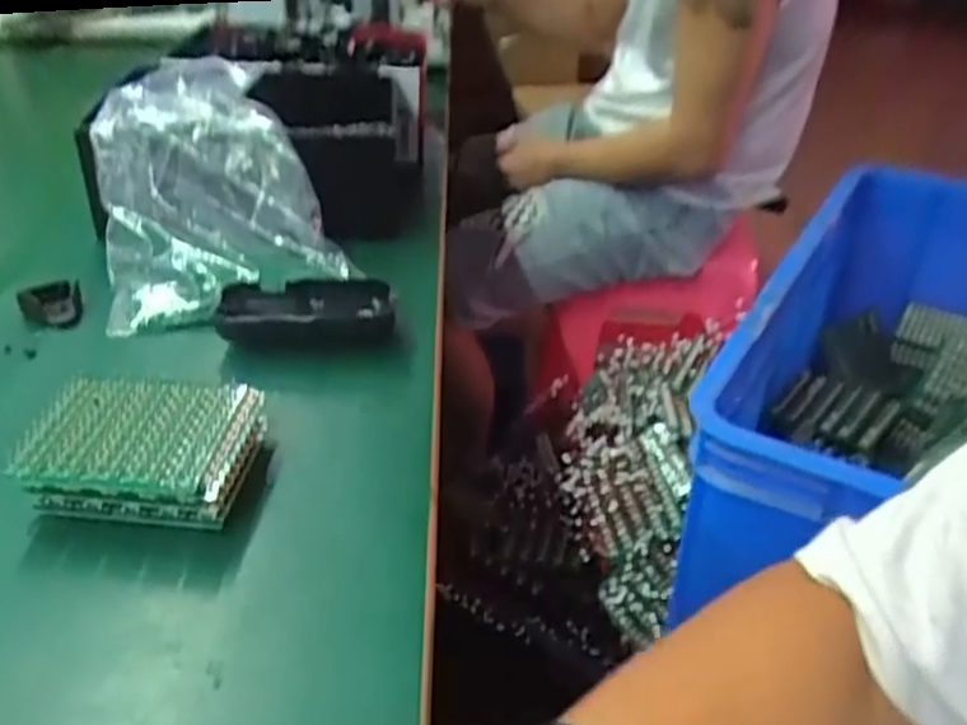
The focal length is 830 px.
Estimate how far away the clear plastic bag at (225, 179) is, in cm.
59.4
